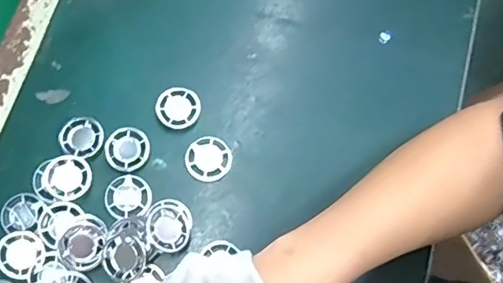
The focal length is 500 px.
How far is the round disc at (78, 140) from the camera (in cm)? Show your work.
Edges: (57, 137), (104, 137)
True span ~ 4.2 cm
Span in pixels = 104 - 57 = 47 px
Depth = focal length * true span / span in pixels = 500 * 4.2 / 47 = 44.7 cm
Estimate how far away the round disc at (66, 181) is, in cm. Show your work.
Edges: (41, 178), (92, 178)
True span ~ 4.4 cm
Span in pixels = 92 - 41 = 51 px
Depth = focal length * true span / span in pixels = 500 * 4.4 / 51 = 43.1 cm
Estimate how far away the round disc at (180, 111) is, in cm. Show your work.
Edges: (154, 108), (201, 108)
True span ~ 4.3 cm
Span in pixels = 201 - 154 = 47 px
Depth = focal length * true span / span in pixels = 500 * 4.3 / 47 = 45.7 cm
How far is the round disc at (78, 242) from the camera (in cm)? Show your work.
Edges: (81, 220), (81, 271)
True span ~ 4.3 cm
Span in pixels = 271 - 220 = 51 px
Depth = focal length * true span / span in pixels = 500 * 4.3 / 51 = 42.2 cm
